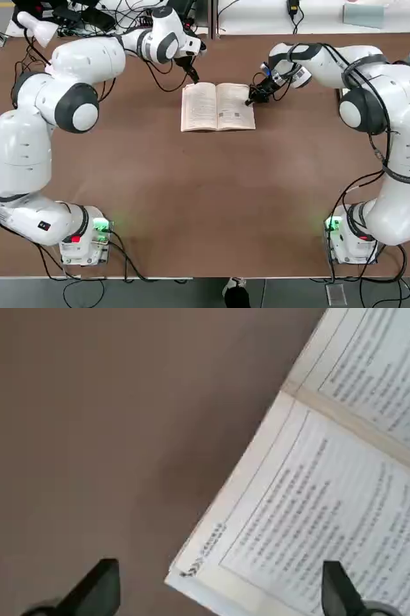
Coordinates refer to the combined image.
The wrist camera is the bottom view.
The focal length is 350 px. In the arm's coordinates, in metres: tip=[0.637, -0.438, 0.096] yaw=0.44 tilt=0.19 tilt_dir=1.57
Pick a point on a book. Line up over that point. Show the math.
Book: pixel (382, 466)
Where the gripper would land: (221, 538)
Gap right in the image ≈ 0.111 m
Gap up in the image ≈ 0.045 m
Image right, in the arm's axes = (cos(yaw), sin(yaw)) = (cos(0.44), sin(0.44)) = (0.905, 0.426)
Image up, in the arm's axes = (-sin(yaw), cos(yaw)) = (-0.426, 0.905)
Move = gap right · image right + gap up · image up = 0.111 · (0.905, 0.426) + 0.045 · (-0.426, 0.905) = (0.081, 0.088) m
Goal = tip + move = (0.637, -0.438) + (0.081, 0.088) = (0.718, -0.350) m
Length of the move = √(0.081² + 0.088²) = 0.120 m
Lined up to begin with (within 0.02 m)? 0.120 ≥ 0.02, so no
